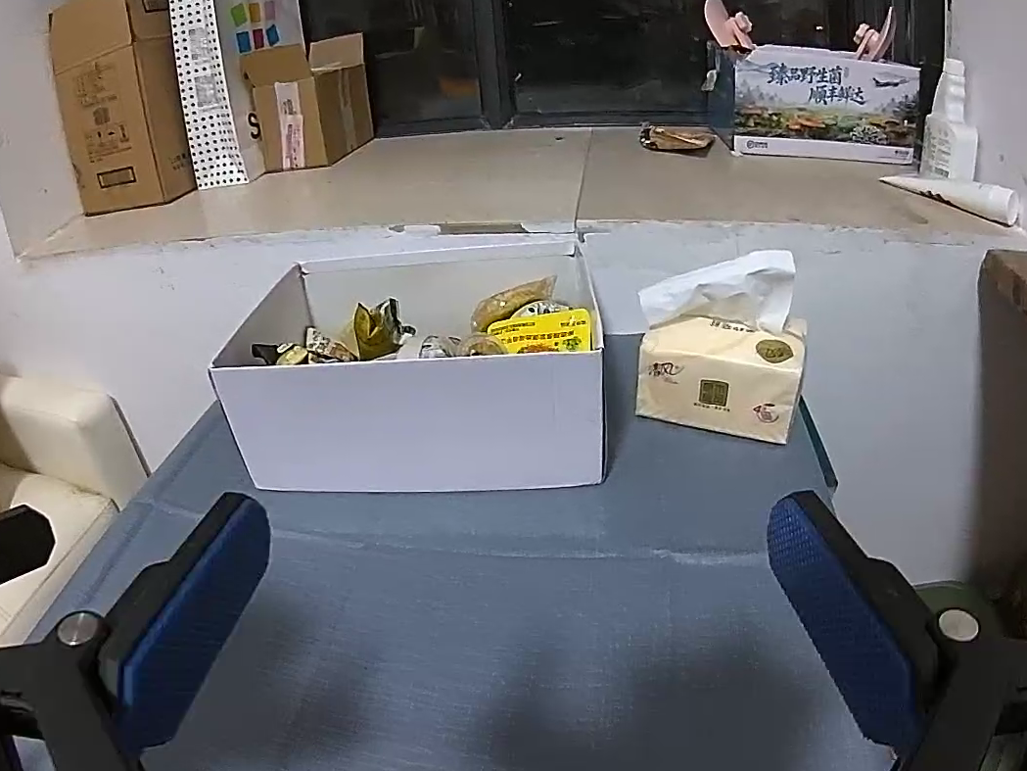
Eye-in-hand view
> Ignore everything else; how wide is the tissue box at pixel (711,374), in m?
Approx. 0.091 metres
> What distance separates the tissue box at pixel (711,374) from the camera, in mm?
Approx. 458 millimetres
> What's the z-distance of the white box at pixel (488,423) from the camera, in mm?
Approx. 416 millimetres
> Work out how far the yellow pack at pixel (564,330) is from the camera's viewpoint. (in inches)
Approx. 19.0 inches
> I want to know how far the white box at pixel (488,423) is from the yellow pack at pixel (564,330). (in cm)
Approx. 10.9 centimetres
